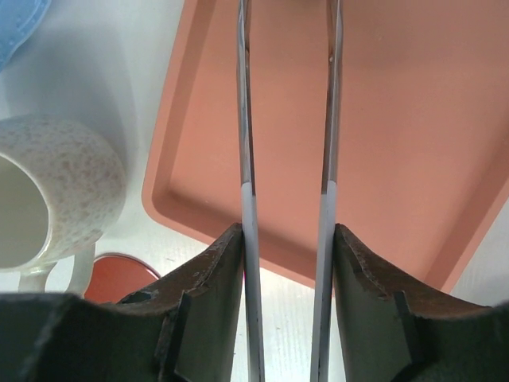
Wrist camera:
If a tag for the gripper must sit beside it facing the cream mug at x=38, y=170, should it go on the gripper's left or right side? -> Left.
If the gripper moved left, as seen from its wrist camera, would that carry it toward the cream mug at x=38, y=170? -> Yes.
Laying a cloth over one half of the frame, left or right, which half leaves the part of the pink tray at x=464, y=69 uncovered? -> Left.
